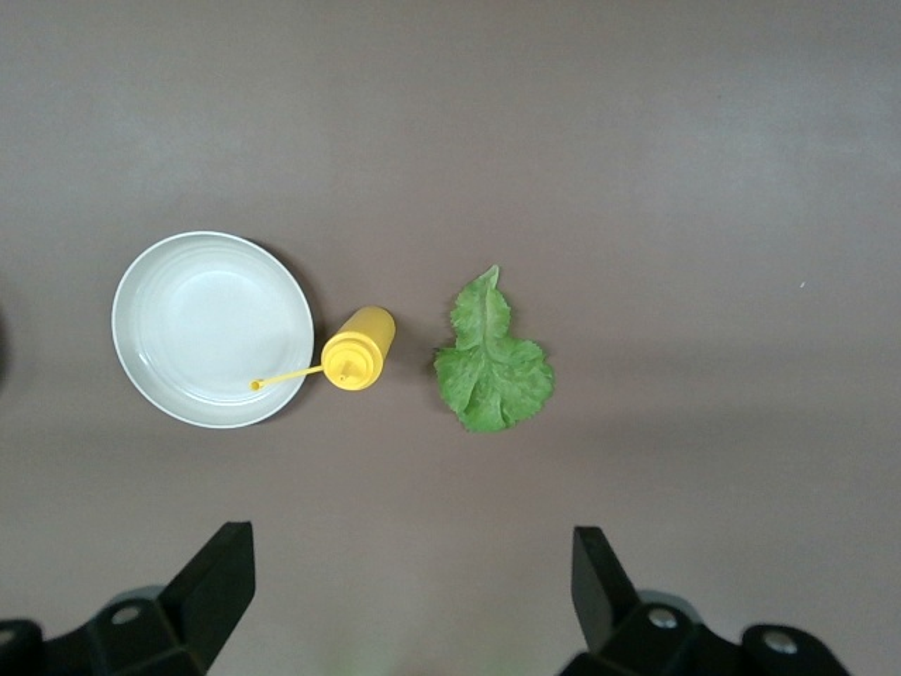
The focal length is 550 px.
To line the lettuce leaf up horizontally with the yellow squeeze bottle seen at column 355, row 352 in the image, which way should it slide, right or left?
left
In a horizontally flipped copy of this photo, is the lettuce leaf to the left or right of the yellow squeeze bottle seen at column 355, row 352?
left
